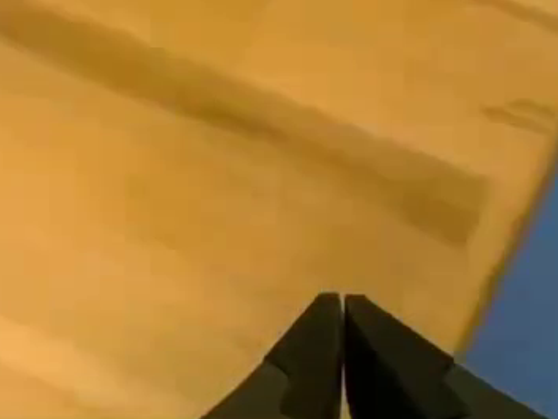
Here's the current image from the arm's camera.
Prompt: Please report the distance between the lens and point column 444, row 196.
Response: That's 12.0 cm.

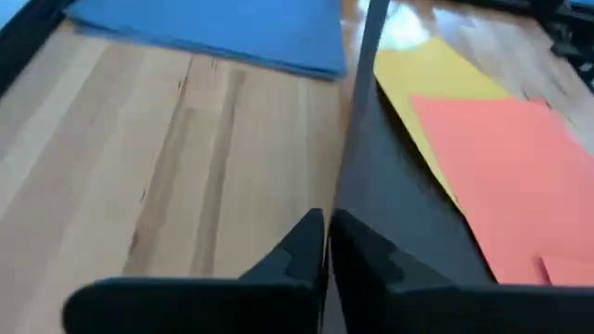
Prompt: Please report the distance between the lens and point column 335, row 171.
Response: That's 27.9 cm.

